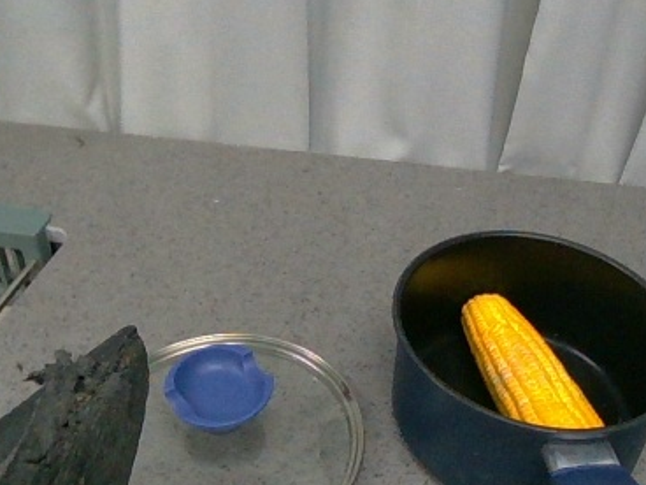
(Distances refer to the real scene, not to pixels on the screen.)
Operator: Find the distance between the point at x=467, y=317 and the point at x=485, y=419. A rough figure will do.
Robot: 13cm.
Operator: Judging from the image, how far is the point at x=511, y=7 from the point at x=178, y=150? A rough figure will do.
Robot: 36cm.
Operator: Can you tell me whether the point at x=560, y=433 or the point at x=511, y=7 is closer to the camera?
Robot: The point at x=560, y=433.
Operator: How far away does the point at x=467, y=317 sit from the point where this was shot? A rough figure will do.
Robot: 47cm.
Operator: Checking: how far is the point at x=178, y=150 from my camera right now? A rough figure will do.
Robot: 74cm.
